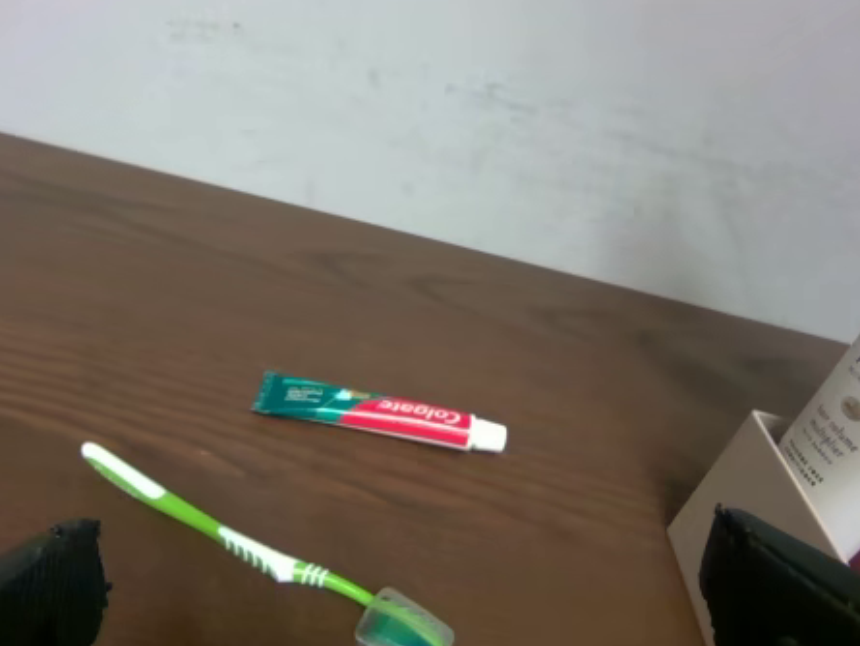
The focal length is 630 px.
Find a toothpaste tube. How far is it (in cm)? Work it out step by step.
Position in the image: (302, 399)
Edge pixels: (258, 391), (505, 441)
Span in the image = √((505 - 258)² + (441 - 391)²) = 252 px
Actual span ≈ 14.7 cm
Distance from the camera = focal length × actual span / span in the image = 630 × 14.7 / 252 = 36.8 cm
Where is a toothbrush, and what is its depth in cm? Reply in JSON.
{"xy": [406, 635], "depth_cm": 25.2}
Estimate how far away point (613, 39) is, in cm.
52.2
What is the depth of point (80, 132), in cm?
58.9
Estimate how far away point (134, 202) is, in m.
0.539
